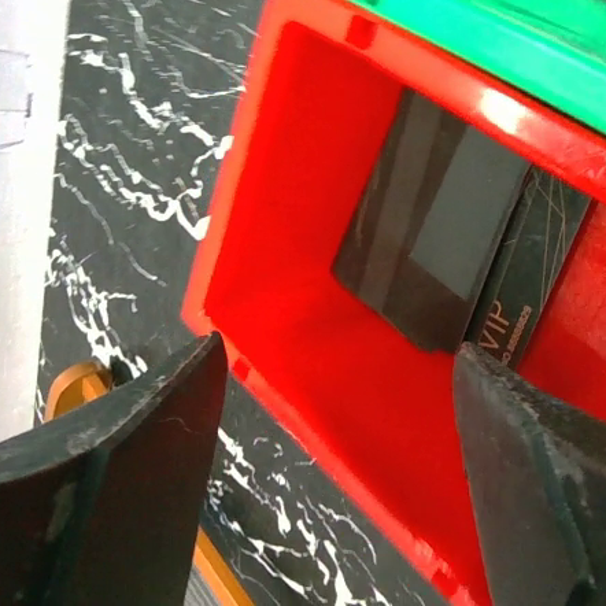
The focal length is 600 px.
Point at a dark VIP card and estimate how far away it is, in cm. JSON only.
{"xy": [554, 204], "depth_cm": 19.0}
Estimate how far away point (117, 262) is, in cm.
39.4
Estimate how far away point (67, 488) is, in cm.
7.0
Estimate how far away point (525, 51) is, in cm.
11.8
